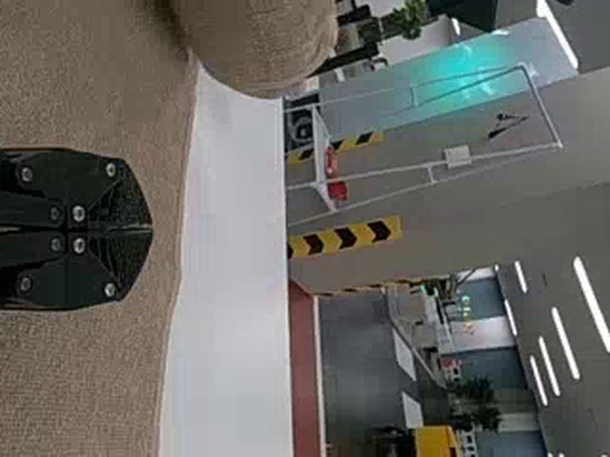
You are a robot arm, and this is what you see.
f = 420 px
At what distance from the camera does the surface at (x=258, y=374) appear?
approximately 0.402 m
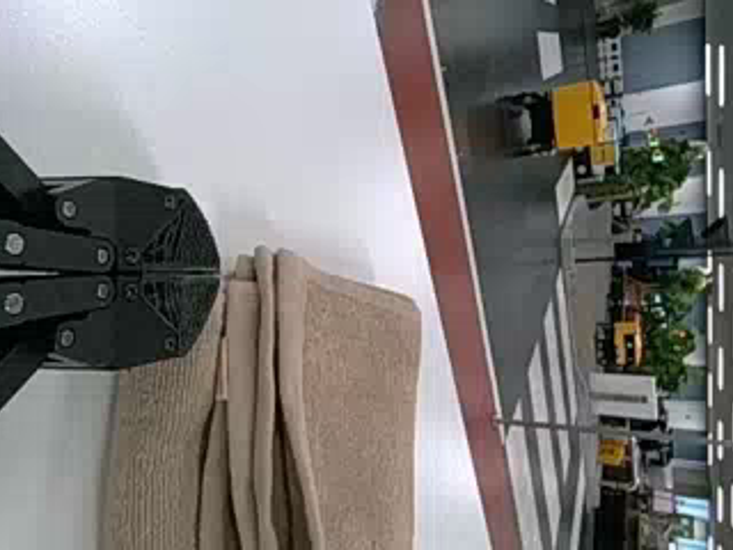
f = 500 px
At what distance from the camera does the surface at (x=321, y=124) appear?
approximately 0.353 m
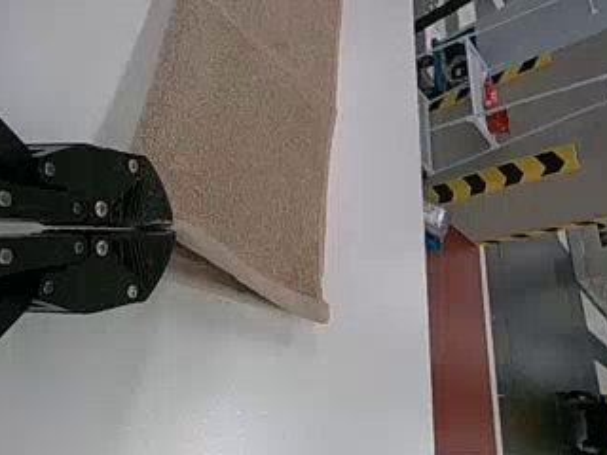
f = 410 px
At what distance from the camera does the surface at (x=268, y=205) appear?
approximately 0.314 m
